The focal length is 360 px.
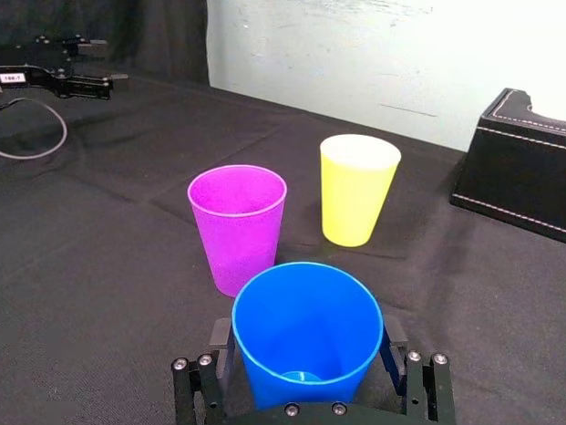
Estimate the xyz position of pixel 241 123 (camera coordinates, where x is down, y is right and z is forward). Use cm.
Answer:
(-13.6, -6.3, 55.0)

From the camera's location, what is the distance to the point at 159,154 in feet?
1.491

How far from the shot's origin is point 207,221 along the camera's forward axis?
21.8 cm

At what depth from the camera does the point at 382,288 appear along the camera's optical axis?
0.904 ft

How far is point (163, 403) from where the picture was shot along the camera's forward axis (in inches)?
7.81

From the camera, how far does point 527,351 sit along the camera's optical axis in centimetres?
23.3

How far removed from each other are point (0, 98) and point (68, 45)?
0.287m

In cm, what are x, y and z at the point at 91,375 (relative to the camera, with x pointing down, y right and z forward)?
(9.7, -11.4, 21.0)

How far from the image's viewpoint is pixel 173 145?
47.7 cm

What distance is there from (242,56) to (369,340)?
0.942 metres

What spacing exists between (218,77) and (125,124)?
22.91 inches

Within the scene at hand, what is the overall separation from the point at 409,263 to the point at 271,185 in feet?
0.452

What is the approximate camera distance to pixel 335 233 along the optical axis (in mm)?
309

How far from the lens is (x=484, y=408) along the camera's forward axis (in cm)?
20.1

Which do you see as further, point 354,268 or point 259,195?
point 354,268

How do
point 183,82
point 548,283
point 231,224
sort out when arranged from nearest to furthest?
point 231,224, point 548,283, point 183,82

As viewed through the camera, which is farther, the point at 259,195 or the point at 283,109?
the point at 283,109

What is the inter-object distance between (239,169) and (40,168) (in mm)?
296

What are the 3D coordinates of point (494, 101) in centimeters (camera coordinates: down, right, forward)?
(-11.3, 21.5, 36.3)

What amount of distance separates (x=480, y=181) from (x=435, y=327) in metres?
0.173

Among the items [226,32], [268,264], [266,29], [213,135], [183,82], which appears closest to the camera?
[268,264]

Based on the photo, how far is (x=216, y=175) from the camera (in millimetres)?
255

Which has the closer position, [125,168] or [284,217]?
[284,217]
